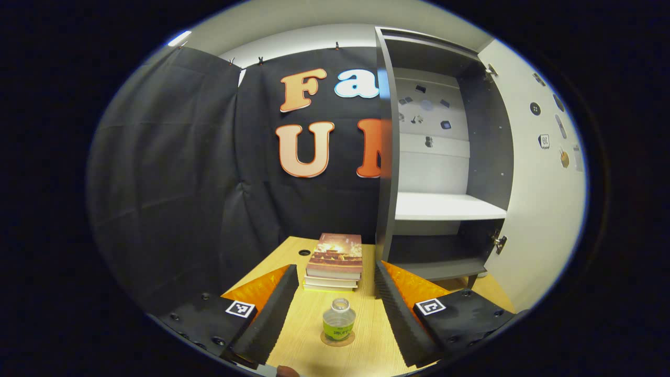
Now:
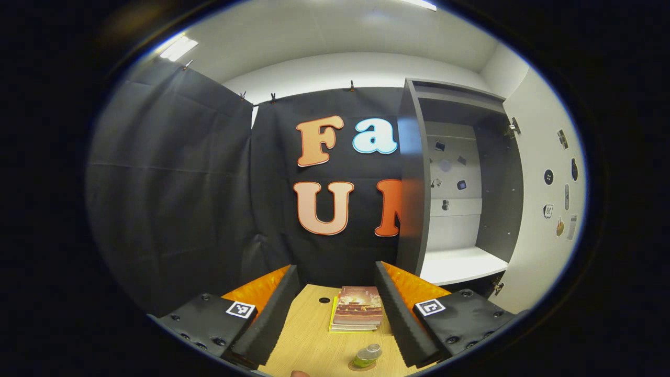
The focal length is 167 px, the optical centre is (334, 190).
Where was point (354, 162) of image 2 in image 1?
[336, 105]
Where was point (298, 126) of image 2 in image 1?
[283, 80]
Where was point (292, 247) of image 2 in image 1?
[274, 194]
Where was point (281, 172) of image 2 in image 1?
[265, 121]
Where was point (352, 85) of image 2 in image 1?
[336, 45]
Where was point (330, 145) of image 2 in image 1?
[312, 92]
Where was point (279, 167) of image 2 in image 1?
[263, 116]
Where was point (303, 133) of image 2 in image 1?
[287, 84]
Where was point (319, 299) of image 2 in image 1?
[299, 252]
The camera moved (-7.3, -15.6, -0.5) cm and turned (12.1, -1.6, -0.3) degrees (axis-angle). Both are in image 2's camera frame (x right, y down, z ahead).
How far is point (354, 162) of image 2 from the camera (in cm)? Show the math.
Match in image 1: (336, 105)
Lens distortion: too large to triangulate
Estimated depth ~ 84.3 cm
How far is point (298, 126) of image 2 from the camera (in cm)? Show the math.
Match in image 1: (283, 80)
Lens distortion: too large to triangulate
Estimated depth ~ 93.1 cm
